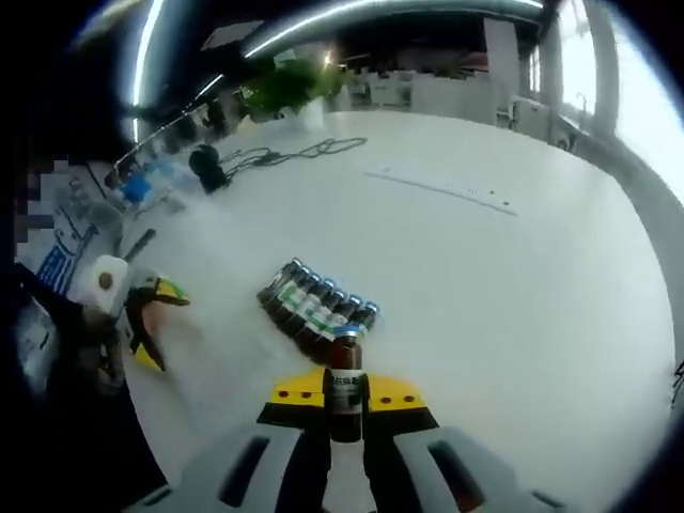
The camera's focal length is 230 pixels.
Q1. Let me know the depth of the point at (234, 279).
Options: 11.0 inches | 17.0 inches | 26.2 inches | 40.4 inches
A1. 11.0 inches

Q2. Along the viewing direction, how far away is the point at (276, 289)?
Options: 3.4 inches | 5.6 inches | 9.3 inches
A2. 9.3 inches

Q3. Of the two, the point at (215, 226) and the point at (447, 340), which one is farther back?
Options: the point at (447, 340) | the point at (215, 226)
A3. the point at (215, 226)

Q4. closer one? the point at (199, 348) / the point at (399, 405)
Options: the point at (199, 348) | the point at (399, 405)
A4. the point at (399, 405)

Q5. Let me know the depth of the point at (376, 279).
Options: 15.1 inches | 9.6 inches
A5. 9.6 inches

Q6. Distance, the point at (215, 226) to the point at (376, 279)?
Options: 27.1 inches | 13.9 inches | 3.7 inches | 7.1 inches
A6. 13.9 inches

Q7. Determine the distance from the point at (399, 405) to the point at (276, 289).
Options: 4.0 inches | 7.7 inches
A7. 7.7 inches

